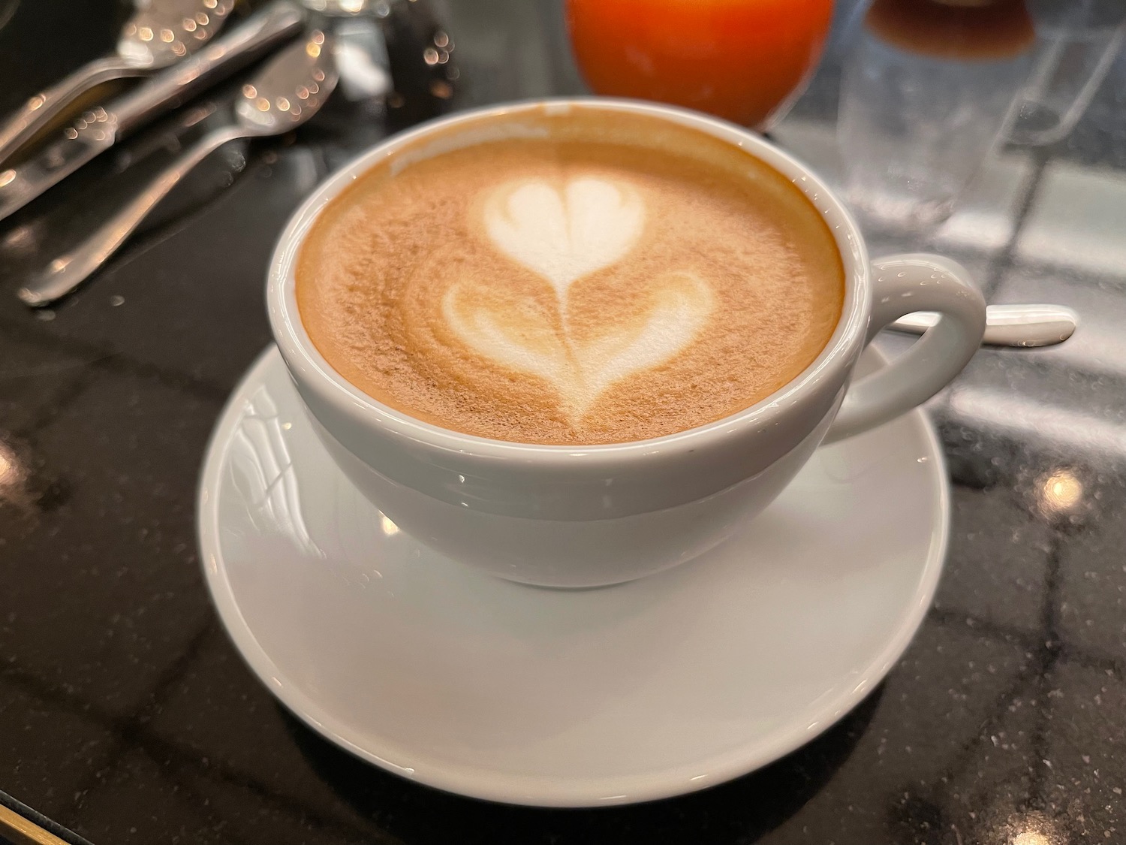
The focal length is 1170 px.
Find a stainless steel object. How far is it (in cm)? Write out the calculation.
Pixel: (251, 119)
Opposite edges: (26, 303), (330, 51)
Apparent span = √((330 − 26)² + (303 − 51)²) = 395 px
Actual span ≈ 11.6 cm
Distance from the camera = focal length × actual span / apparent span = 1170 × 11.6 / 395 = 34.4 cm
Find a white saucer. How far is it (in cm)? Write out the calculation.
Pixel: (565, 653)
Opposite edges: (216, 602), (914, 630)
Apparent span = √((914 − 216)² + (630 − 602)²) = 699 px
Actual span ≈ 12.2 cm
Distance from the camera = focal length × actual span / apparent span = 1170 × 12.2 / 699 = 20.4 cm
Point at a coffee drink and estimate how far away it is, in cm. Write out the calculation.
Pixel: (571, 279)
Opposite edges: (296, 283), (841, 279)
Apparent span = √((841 − 296)² + (283 − 279)²) = 545 px
Actual span ≈ 10.1 cm
Distance from the camera = focal length × actual span / apparent span = 1170 × 10.1 / 545 = 21.7 cm
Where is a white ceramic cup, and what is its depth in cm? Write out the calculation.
Pixel: (639, 475)
Opposite edges: (329, 448), (976, 346)
Apparent span = √((976 − 329)² + (448 − 346)²) = 655 px
Actual span ≈ 10.6 cm
Distance from the camera = focal length × actual span / apparent span = 1170 × 10.6 / 655 = 18.9 cm
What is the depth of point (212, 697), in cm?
20.8
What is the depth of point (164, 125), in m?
0.356
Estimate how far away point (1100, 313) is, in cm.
28.4
